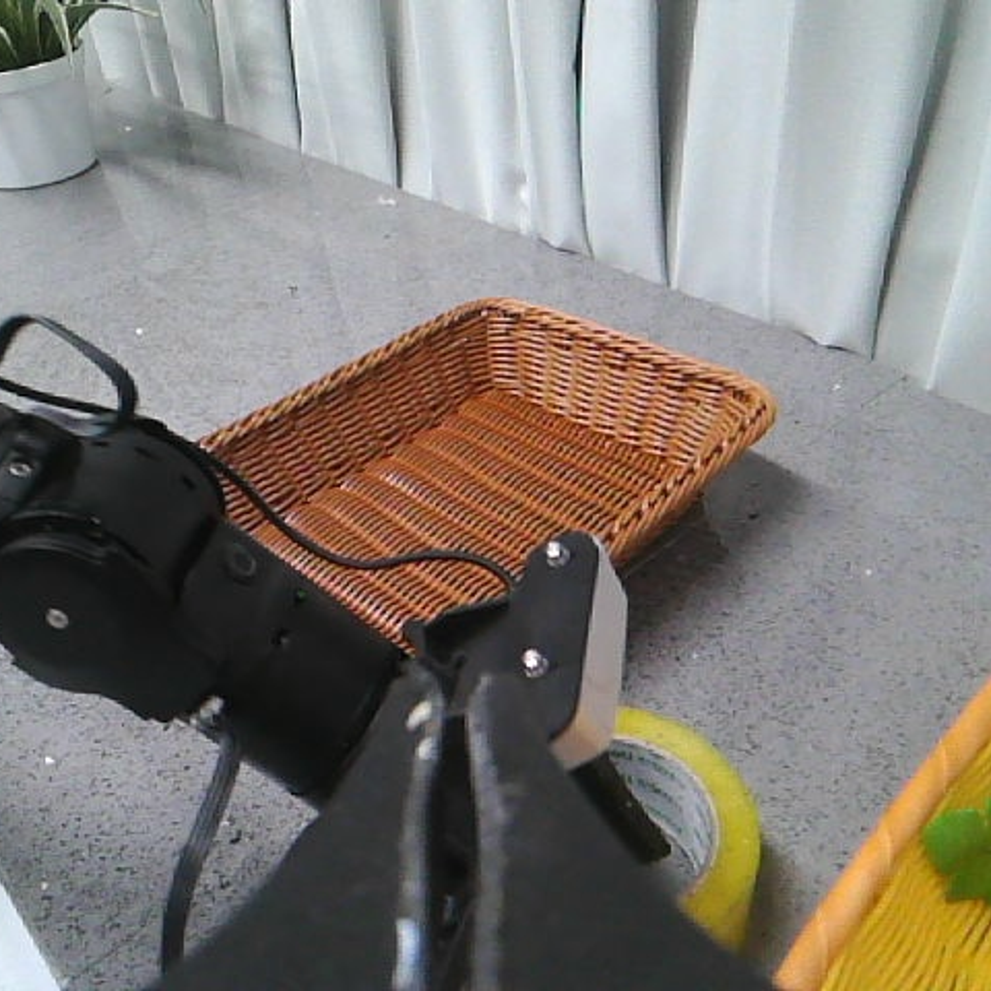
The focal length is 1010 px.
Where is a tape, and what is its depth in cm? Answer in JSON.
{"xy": [694, 795], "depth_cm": 39.8}
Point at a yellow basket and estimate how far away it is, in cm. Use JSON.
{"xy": [888, 930], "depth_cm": 34.3}
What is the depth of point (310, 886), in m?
0.074
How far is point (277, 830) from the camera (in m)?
0.449
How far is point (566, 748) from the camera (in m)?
0.252
